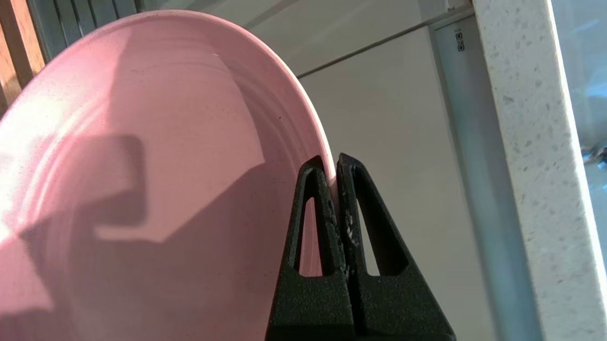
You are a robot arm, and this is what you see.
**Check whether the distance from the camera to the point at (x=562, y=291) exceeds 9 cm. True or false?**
true

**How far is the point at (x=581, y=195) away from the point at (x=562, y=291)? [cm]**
about 6.8 cm

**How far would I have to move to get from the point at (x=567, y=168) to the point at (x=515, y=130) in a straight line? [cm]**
about 4.1 cm

